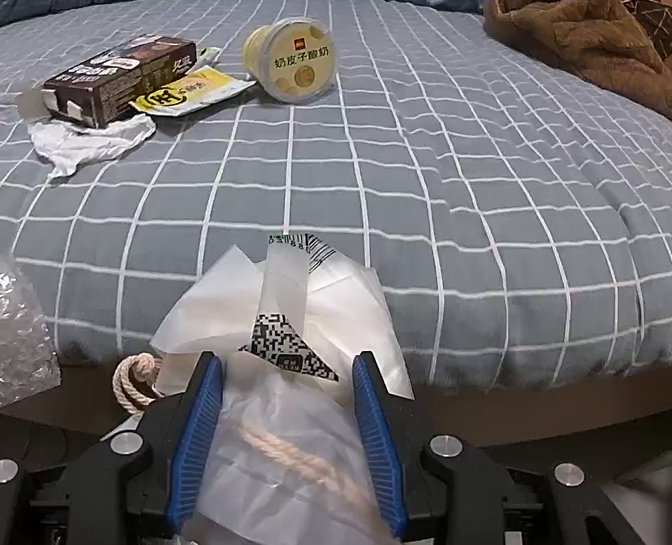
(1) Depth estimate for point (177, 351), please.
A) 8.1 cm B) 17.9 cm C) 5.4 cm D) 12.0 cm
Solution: D) 12.0 cm
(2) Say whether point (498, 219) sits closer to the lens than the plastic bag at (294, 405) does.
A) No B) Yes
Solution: A) No
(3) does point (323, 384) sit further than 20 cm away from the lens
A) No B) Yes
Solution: A) No
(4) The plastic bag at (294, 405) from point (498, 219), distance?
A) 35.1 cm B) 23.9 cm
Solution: B) 23.9 cm
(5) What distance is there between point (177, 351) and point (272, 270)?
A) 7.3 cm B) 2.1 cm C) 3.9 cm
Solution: C) 3.9 cm
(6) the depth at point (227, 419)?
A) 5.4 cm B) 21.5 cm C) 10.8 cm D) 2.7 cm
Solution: C) 10.8 cm
